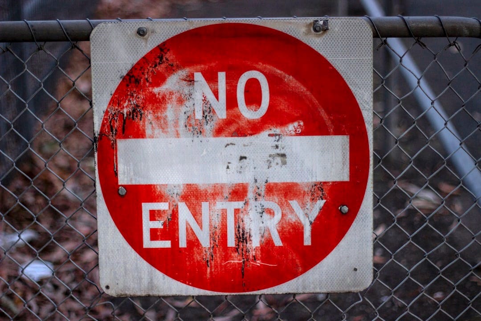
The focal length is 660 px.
Can you estimate how wide the white sign border at column 331, row 47 actually is? In m, please. Answer: approximately 0.6 metres
Would you mind estimating how wide the red circle on sign at column 283, row 117 is? In m, please. Answer: approximately 0.6 metres
length the white horizontal bar at column 232, row 158 please
In m, please. Answer: approximately 0.5 metres
